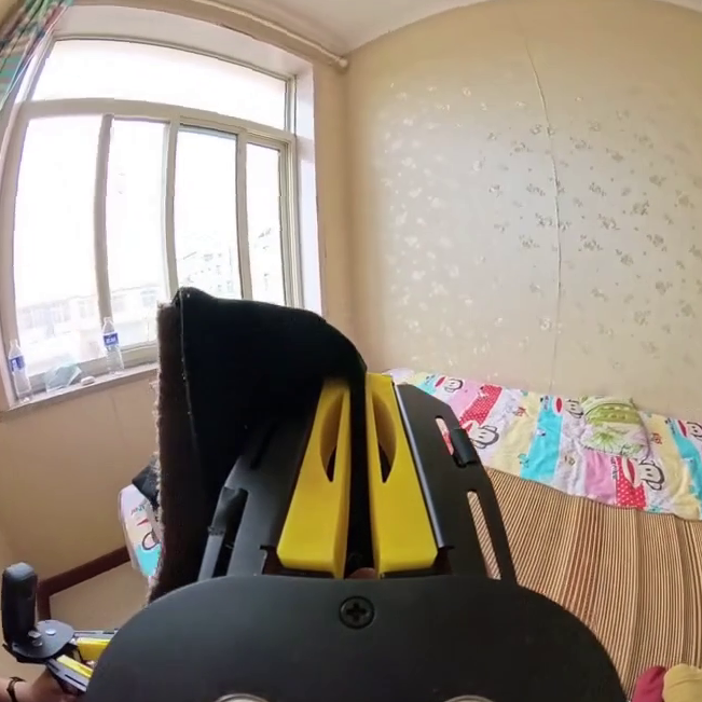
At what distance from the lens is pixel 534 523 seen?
0.58m

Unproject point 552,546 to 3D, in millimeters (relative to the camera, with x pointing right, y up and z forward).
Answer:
(465, -435, 502)

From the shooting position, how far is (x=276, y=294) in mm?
1903

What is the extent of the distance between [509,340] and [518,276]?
32.3 centimetres

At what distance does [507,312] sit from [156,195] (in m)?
1.89

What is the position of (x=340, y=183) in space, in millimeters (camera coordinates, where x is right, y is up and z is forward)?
(-75, 1132, 1881)

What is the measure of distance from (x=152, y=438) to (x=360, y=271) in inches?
61.30

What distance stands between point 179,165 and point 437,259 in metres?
1.52

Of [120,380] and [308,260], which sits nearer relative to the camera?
[120,380]

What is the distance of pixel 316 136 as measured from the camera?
1.71 metres

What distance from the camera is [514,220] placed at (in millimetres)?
1298

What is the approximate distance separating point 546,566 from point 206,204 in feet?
6.73

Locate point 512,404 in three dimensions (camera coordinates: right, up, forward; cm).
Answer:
(74.5, -23.7, 125.0)

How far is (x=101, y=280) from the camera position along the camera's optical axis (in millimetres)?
1108

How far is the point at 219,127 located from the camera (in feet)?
4.66

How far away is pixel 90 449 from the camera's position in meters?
1.00

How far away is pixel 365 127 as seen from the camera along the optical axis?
1.73 m

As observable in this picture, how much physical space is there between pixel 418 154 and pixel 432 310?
3.057ft

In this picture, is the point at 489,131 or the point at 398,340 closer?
the point at 489,131

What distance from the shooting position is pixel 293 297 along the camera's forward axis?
1.95 metres

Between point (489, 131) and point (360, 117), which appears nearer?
point (489, 131)
